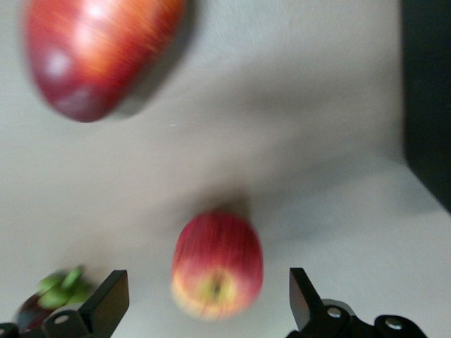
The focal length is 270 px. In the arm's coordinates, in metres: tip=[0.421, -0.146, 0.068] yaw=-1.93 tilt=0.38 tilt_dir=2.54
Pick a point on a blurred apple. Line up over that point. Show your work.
Blurred apple: pixel (218, 265)
Spot straight below the gripper: (215, 248)
Offset right in the picture ≈ 0.002 m
Offset up in the picture ≈ -0.007 m
Picture right, in the arm's axes = (cos(yaw), sin(yaw)) = (cos(-1.93), sin(-1.93)) = (-0.352, -0.936)
Picture up, in the arm's axes = (-sin(yaw), cos(yaw)) = (0.936, -0.352)
Move = offset right * picture right + offset up * picture up = 0.002 * (-0.352, -0.936) + (-0.007) * (0.936, -0.352) = (-0.007, 0.001) m
Goal = tip + move = (0.421, -0.146) + (-0.007, 0.001) = (0.414, -0.145) m
Length of the move = sqrt((-0.007)^2 + 0.001^2) = 0.007 m
Lined up before the move (within 0.02 m)? 0.007 < 0.02, so yes
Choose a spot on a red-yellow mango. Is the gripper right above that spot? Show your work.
Red-yellow mango: pixel (99, 53)
Spot straight below the gripper: (215, 248)
Offset right in the picture ≈ -0.052 m
Offset up in the picture ≈ 0.124 m
Picture right, in the arm's axes = (cos(yaw), sin(yaw)) = (cos(-1.93), sin(-1.93)) = (-0.352, -0.936)
Picture up, in the arm's axes = (-sin(yaw), cos(yaw)) = (0.936, -0.352)
Move = offset right * picture right + offset up * picture up = -0.052 * (-0.352, -0.936) + 0.124 * (0.936, -0.352) = (0.134, 0.005) m
Goal = tip + move = (0.421, -0.146) + (0.134, 0.005) = (0.555, -0.141) m
Length of the move = sqrt(0.134^2 + 0.005^2) = 0.134 m
Lined up (within 0.02 m)? 0.134 >= 0.02, so no
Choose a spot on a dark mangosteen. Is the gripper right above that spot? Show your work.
Dark mangosteen: pixel (49, 300)
Spot straight below the gripper: (215, 248)
Offset right in the picture ≈ -0.159 m
Offset up in the picture ≈ -0.084 m
Picture right, in the arm's axes = (cos(yaw), sin(yaw)) = (cos(-1.93), sin(-1.93)) = (-0.352, -0.936)
Picture up, in the arm's axes = (-sin(yaw), cos(yaw)) = (0.936, -0.352)
Move = offset right * picture right + offset up * picture up = -0.159 * (-0.352, -0.936) + (-0.084) * (0.936, -0.352) = (-0.023, 0.178) m
Goal = tip + move = (0.421, -0.146) + (-0.023, 0.178) = (0.398, 0.032) m
Length of the move = sqrt((-0.023)^2 + 0.178^2) = 0.179 m
Lined up (within 0.02 m)? 0.179 >= 0.02, so no
